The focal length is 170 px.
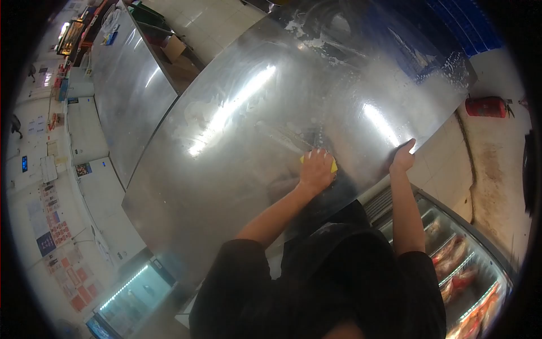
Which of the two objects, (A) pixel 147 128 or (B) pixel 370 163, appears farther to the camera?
(A) pixel 147 128

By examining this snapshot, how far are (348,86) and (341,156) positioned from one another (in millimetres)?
209

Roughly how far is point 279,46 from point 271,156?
0.351 m

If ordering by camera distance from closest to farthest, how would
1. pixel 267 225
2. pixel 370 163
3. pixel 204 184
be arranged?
pixel 267 225, pixel 370 163, pixel 204 184

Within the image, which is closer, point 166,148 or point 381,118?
point 381,118

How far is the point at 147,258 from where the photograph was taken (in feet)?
5.618

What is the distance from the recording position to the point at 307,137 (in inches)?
19.00

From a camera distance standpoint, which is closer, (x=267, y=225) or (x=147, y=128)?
(x=267, y=225)

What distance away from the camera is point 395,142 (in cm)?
42.3

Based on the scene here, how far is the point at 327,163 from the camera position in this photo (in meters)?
0.431

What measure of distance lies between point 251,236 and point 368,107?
18.40 inches

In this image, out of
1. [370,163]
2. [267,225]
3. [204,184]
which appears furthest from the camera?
[204,184]

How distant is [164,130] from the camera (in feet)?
1.948

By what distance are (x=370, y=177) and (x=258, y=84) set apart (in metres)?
0.450

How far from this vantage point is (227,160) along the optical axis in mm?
547

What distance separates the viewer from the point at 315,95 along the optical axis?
447 millimetres

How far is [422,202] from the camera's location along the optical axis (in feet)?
2.720

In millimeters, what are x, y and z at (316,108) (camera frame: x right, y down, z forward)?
(129, -185, 456)

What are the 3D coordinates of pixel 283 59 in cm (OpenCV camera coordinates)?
(3.7, -34.1, 43.5)

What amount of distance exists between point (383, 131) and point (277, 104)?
1.067 ft

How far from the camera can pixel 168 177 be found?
0.628 meters

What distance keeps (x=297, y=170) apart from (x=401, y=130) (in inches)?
13.97

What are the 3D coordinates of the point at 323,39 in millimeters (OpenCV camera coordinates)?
(160, -410, 389)
